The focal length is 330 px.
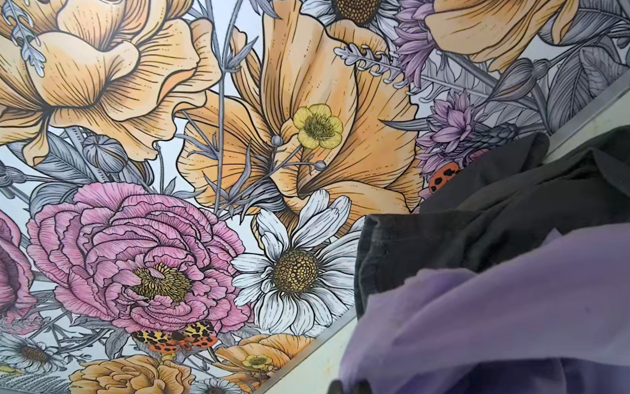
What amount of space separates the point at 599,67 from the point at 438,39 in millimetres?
215

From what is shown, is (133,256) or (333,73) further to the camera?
(133,256)

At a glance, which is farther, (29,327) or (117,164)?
(29,327)

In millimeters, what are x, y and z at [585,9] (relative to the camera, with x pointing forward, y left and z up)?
(340, -302, 194)

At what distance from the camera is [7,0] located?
35.2 centimetres

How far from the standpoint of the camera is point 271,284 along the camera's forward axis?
0.581 meters

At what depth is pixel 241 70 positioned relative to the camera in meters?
0.382

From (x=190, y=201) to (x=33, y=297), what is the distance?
0.348 m

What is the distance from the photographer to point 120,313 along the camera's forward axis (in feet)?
2.036

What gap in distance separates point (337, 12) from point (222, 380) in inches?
29.58

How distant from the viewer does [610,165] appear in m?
0.272

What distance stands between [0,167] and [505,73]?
636 millimetres

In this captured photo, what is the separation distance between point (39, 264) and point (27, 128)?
23.2 centimetres

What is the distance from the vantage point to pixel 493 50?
364mm

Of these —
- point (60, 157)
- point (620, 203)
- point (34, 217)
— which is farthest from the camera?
point (34, 217)

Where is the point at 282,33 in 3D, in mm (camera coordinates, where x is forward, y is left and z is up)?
(359, 33, 161)

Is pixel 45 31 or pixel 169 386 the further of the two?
pixel 169 386

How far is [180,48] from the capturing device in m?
0.370

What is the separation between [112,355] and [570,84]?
2.967 feet

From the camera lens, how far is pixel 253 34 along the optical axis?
36.1 cm

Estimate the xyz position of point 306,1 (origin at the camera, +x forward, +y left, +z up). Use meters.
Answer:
(0.343, 0.006, 0.185)

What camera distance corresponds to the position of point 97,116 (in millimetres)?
415

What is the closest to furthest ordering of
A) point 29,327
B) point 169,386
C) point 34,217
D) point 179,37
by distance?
point 179,37 < point 34,217 < point 29,327 < point 169,386
